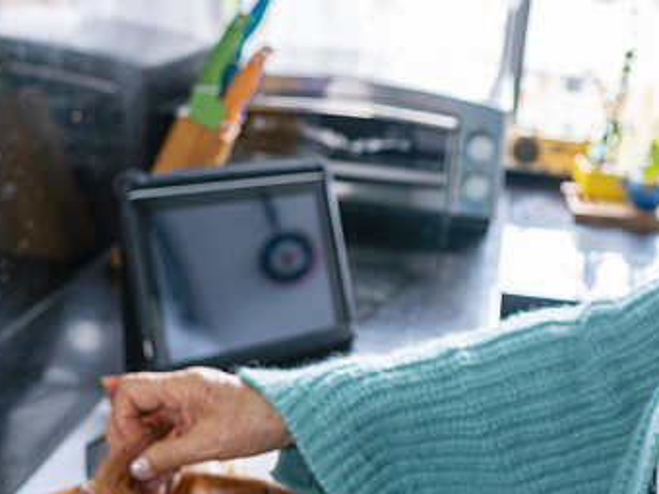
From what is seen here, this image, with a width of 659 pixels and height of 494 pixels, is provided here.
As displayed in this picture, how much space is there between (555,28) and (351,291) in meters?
0.96

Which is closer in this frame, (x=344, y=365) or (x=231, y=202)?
(x=344, y=365)

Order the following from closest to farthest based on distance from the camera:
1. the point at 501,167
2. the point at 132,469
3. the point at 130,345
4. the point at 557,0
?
the point at 132,469
the point at 130,345
the point at 501,167
the point at 557,0

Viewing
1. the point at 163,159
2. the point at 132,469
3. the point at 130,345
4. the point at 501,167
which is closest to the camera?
the point at 132,469

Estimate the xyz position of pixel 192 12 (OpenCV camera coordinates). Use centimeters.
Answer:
(-21, -37, 170)

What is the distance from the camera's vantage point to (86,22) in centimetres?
134

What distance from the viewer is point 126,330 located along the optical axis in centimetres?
116

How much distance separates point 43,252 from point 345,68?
832mm

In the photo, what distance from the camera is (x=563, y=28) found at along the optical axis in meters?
2.05

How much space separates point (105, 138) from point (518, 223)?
2.51 feet

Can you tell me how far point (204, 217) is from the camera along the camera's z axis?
1190 millimetres

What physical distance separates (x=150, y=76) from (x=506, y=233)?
645mm

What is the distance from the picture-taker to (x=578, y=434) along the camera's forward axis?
2.84ft

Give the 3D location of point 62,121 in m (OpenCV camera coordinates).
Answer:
(-0.31, -0.15, 1.30)

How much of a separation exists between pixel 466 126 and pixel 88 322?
2.33ft

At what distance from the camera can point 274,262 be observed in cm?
121

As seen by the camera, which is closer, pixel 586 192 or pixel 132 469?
pixel 132 469

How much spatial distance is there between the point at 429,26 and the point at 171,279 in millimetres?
1018

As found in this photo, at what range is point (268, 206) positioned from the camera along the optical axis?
123 centimetres

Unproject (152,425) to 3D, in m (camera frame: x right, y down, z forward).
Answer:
(-0.14, 0.14, 0.87)

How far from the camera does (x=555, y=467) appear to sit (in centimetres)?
86

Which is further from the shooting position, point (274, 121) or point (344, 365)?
point (274, 121)

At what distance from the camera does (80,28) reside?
132cm
